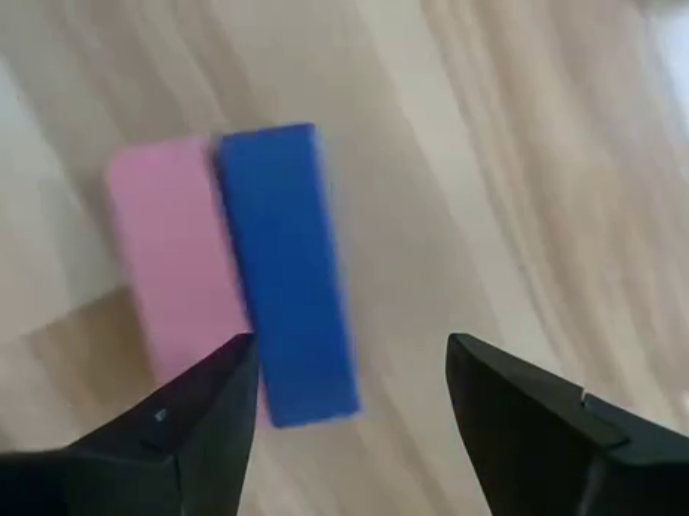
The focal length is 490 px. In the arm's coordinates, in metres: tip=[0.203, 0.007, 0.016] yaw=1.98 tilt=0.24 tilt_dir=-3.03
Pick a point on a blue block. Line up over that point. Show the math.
Blue block: at (287, 269)
Spot straight below the gripper: (352, 332)
Gap right in the image: about -0.017 m
Gap up in the image: about 0.017 m
Image right, in the arm's axes = (cos(yaw), sin(yaw)) = (cos(1.98), sin(1.98)) = (-0.398, 0.917)
Image up, in the arm's axes = (-sin(yaw), cos(yaw)) = (-0.917, -0.398)
Move = gap right * image right + gap up * image up = -0.017 * (-0.398, 0.917) + 0.017 * (-0.917, -0.398) = (-0.009, -0.022) m
Goal = tip + move = (0.203, 0.007) + (-0.009, -0.022) = (0.194, -0.015) m
Distance to move = sqrt((-0.009)^2 + (-0.022)^2) = 0.024 m
Lined up before moving (within 0.02 m)? 0.024 >= 0.02, so no
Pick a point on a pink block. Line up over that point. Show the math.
Pink block: at (171, 246)
Spot straight below the gripper: (352, 332)
Gap right in the image: about -0.044 m
Gap up in the image: about 0.024 m
Image right, in the arm's axes = (cos(yaw), sin(yaw)) = (cos(1.98), sin(1.98)) = (-0.398, 0.917)
Image up, in the arm's axes = (-sin(yaw), cos(yaw)) = (-0.917, -0.398)
Move = gap right * image right + gap up * image up = -0.044 * (-0.398, 0.917) + 0.024 * (-0.917, -0.398) = (-0.004, -0.050) m
Goal = tip + move = (0.203, 0.007) + (-0.004, -0.050) = (0.199, -0.043) m
Distance to move = sqrt((-0.004)^2 + (-0.050)^2) = 0.050 m
Lined up before moving (within 0.02 m)? 0.050 >= 0.02, so no
